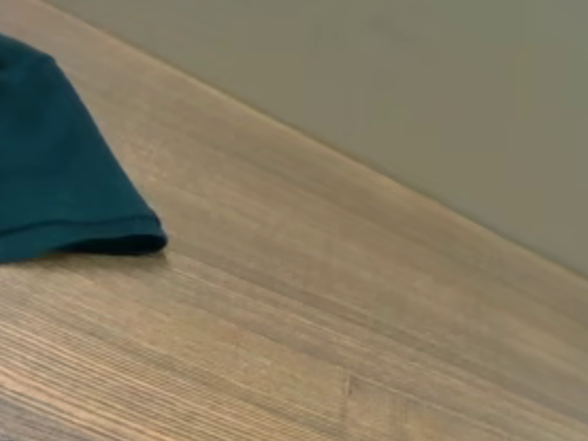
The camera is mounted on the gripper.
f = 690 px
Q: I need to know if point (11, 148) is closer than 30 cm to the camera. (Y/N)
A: N
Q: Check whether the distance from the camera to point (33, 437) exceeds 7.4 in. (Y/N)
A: Y
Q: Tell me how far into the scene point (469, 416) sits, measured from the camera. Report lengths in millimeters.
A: 404 mm
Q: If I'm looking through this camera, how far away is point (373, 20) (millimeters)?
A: 563 mm
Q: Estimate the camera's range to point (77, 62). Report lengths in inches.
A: 21.1 in
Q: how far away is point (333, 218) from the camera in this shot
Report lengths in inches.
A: 20.7 in
